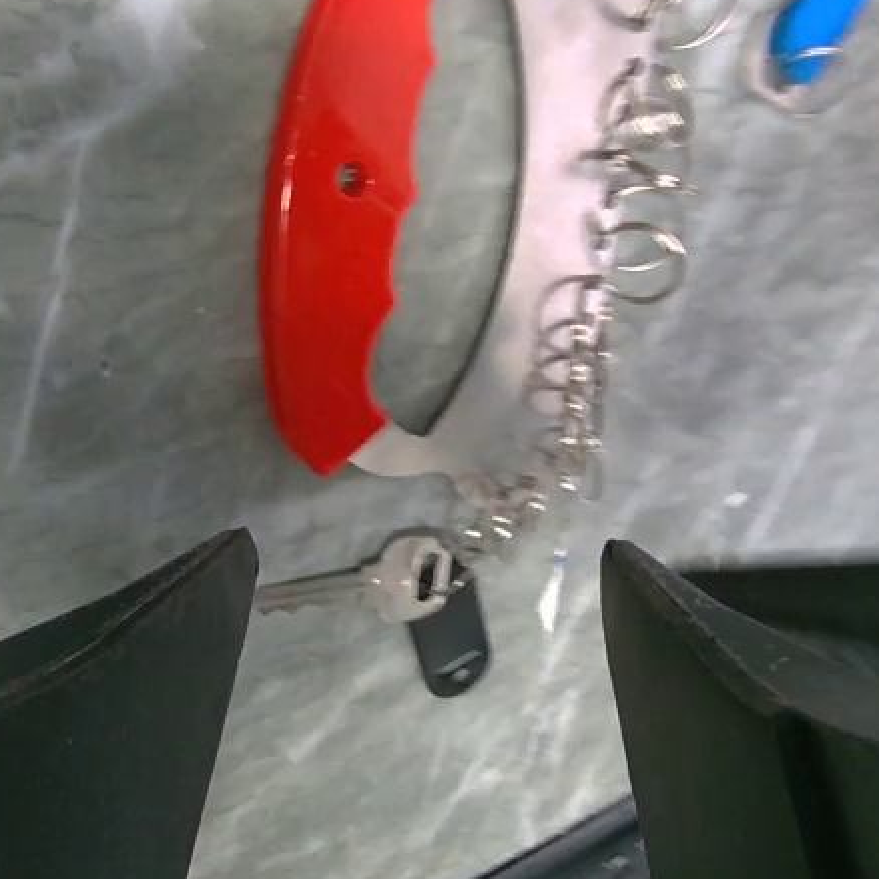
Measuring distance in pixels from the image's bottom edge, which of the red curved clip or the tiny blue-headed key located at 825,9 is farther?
the tiny blue-headed key
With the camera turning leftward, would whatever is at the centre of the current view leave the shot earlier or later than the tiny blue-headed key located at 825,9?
later
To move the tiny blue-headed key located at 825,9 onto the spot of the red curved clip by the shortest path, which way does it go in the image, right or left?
left
